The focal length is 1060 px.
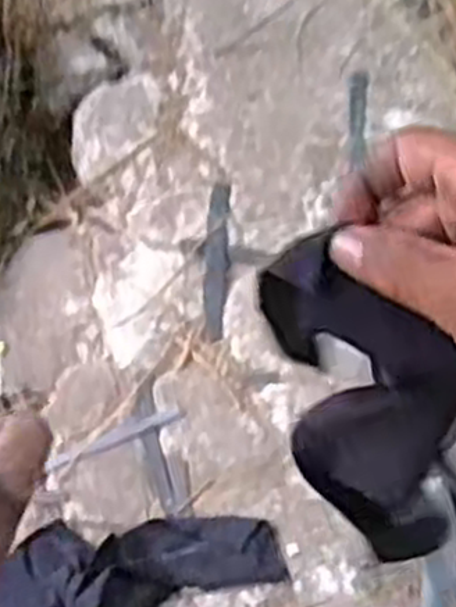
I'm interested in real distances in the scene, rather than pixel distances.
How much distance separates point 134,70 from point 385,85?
224 mm

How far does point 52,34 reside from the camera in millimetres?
975

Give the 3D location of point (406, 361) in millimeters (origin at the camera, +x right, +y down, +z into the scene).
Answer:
(74, 24, 437)

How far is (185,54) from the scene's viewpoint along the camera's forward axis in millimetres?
939

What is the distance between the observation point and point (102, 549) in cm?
72.2

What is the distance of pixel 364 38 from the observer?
952 millimetres

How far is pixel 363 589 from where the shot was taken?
733mm

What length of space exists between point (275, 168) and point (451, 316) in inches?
20.92

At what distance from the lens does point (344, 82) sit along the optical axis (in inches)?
36.66

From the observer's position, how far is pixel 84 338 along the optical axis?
0.824 metres

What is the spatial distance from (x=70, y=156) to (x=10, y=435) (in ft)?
2.183

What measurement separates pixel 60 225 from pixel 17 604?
1.015 ft

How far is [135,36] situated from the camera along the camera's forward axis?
3.125ft

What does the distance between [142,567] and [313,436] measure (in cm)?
22.8

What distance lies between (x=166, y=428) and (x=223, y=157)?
0.798 ft

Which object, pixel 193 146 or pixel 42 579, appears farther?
pixel 193 146

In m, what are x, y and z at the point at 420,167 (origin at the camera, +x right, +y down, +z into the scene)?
(0.072, -0.051, 0.391)

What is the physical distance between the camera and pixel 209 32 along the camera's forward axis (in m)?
0.947

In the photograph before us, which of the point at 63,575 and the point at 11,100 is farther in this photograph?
the point at 11,100

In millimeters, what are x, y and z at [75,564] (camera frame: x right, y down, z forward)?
(-100, 172, 716)
